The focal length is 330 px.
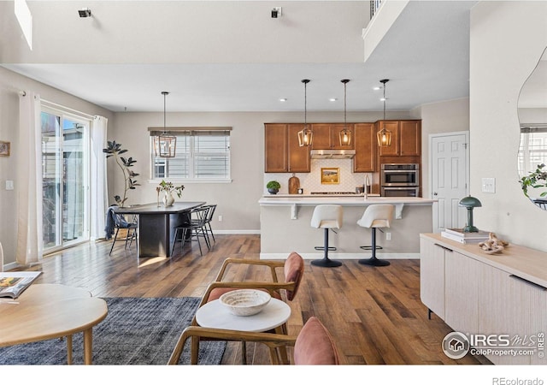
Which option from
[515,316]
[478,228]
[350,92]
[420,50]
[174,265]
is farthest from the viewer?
[350,92]

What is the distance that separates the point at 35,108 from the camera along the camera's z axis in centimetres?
481

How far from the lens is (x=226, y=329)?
1.33m

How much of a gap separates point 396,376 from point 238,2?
14.7 feet

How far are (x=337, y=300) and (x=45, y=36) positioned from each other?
494 centimetres

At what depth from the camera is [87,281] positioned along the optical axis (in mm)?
3949

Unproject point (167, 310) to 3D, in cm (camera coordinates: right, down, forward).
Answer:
(-97, 109, 300)

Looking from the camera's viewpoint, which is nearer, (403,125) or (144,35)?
(144,35)

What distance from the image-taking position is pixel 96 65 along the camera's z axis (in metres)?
4.41

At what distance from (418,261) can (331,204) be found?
1669 mm

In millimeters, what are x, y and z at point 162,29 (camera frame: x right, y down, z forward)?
(-1463, -2152, 4301)

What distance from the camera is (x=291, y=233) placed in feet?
16.7

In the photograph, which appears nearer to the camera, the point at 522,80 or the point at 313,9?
the point at 522,80

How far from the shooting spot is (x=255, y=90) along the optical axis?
18.6ft

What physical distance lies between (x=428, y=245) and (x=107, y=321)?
2795 millimetres

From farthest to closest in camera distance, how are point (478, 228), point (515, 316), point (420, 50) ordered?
point (420, 50) → point (478, 228) → point (515, 316)

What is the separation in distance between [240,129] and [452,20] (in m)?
5.03

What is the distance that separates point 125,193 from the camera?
23.7 ft

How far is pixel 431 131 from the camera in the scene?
666cm

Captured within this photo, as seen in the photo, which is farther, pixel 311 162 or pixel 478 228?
pixel 311 162

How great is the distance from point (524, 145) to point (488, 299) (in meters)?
1.09

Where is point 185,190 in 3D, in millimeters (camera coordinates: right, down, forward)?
(-2076, -50, 7637)

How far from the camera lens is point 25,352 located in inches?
87.7
